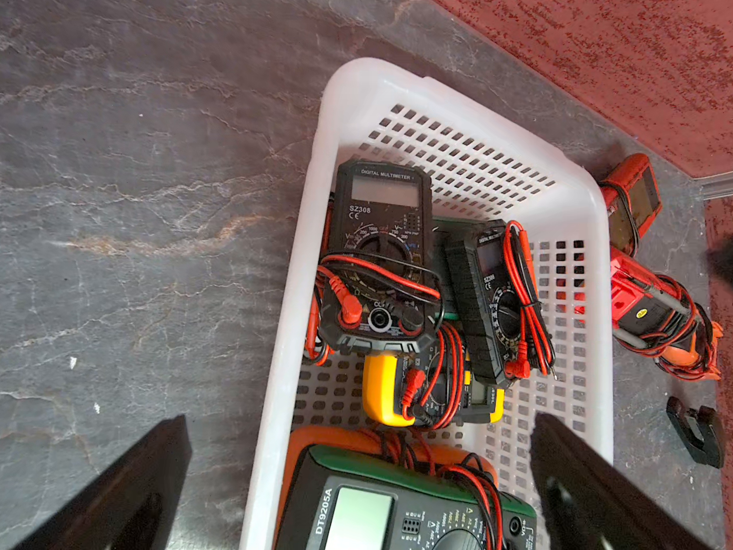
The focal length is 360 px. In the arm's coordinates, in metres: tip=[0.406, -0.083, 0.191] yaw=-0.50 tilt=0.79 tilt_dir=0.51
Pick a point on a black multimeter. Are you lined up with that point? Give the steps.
Black multimeter: at (488, 304)
Where the gripper would land if lowered straight down: (277, 380)
Gap right in the image: about 0.169 m
Gap up in the image: about 0.031 m
Image right, in the arm's axes = (cos(yaw), sin(yaw)) = (cos(-0.50), sin(-0.50)) = (0.878, -0.479)
Image up, in the arm's axes = (-sin(yaw), cos(yaw)) = (0.479, 0.878)
Move = gap right * image right + gap up * image up = 0.169 * (0.878, -0.479) + 0.031 * (0.479, 0.878) = (0.163, -0.054) m
Goal = tip + move = (0.406, -0.083) + (0.163, -0.054) = (0.569, -0.137) m
Distance to move = sqrt(0.163^2 + (-0.054)^2) = 0.172 m
Lined up (within 0.02 m)? 0.172 >= 0.02, so no
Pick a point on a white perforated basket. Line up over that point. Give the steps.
White perforated basket: at (393, 115)
Where the gripper would land if lowered straight down: (277, 380)
Gap right in the image: about 0.074 m
Gap up in the image: about 0.144 m
Image right, in the arm's axes = (cos(yaw), sin(yaw)) = (cos(-0.50), sin(-0.50)) = (0.878, -0.479)
Image up, in the arm's axes = (-sin(yaw), cos(yaw)) = (0.479, 0.878)
Move = gap right * image right + gap up * image up = 0.074 * (0.878, -0.479) + 0.144 * (0.479, 0.878) = (0.134, 0.091) m
Goal = tip + move = (0.406, -0.083) + (0.134, 0.091) = (0.540, 0.008) m
Distance to move = sqrt(0.134^2 + 0.091^2) = 0.162 m
Lined up to begin with (within 0.02 m)? 0.162 >= 0.02, so no
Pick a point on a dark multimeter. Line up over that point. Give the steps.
Dark multimeter: at (362, 504)
Where the gripper would land if lowered straight down: (277, 380)
Gap right in the image: about 0.055 m
Gap up in the image: about -0.068 m
Image right, in the arm's axes = (cos(yaw), sin(yaw)) = (cos(-0.50), sin(-0.50)) = (0.878, -0.479)
Image up, in the arm's axes = (-sin(yaw), cos(yaw)) = (0.479, 0.878)
Move = gap right * image right + gap up * image up = 0.055 * (0.878, -0.479) + (-0.068) * (0.479, 0.878) = (0.016, -0.086) m
Goal = tip + move = (0.406, -0.083) + (0.016, -0.086) = (0.422, -0.169) m
Distance to move = sqrt(0.016^2 + (-0.086)^2) = 0.087 m
Lined up to begin with (within 0.02 m)? 0.087 >= 0.02, so no
